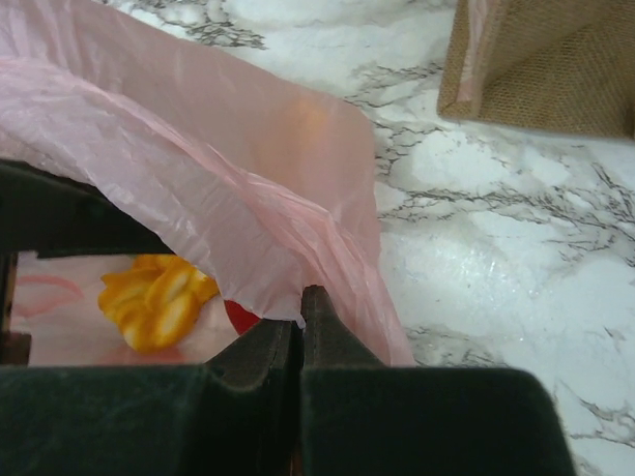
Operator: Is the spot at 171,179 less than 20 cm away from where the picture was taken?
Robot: yep
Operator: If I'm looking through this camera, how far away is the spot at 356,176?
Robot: 29.1 cm or so.
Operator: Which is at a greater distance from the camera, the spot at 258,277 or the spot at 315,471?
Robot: The spot at 258,277 sits farther back.
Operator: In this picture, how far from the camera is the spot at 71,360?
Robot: 30.1 cm from the camera.
